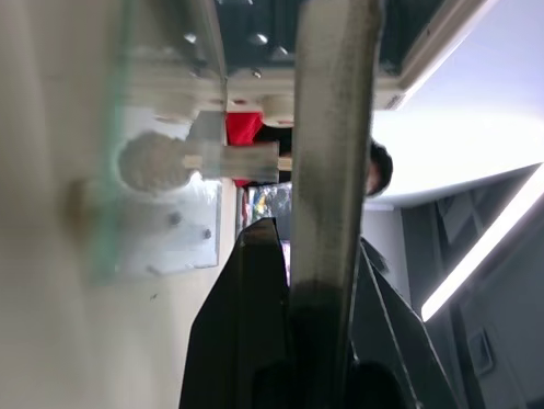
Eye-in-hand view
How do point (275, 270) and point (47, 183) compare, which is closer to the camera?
Point (275, 270)
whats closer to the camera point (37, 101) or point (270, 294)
Point (270, 294)
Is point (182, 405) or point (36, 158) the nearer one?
Point (182, 405)
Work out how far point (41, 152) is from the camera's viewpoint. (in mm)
128 millimeters
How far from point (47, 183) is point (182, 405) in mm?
99 millimeters
